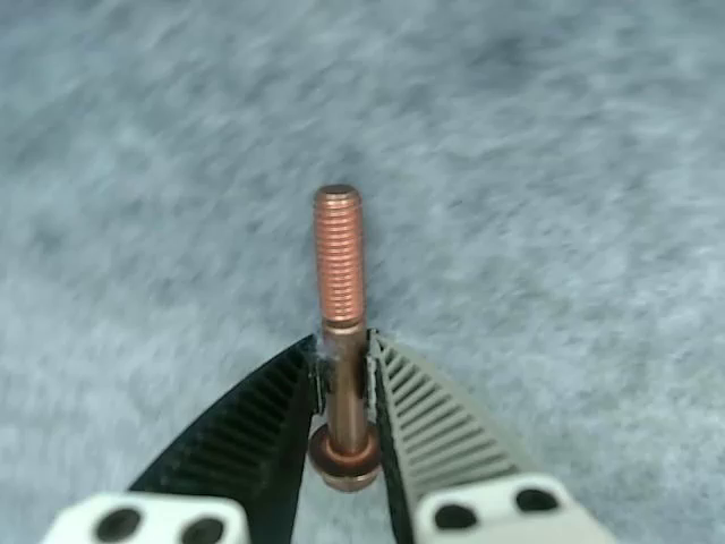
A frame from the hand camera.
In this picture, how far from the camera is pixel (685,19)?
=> Maybe 3.4 inches.
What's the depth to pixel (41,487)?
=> Looks like 7.2 inches.
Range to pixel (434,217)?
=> It's about 4.4 inches away.
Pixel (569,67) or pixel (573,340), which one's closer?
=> Pixel (569,67), I think.
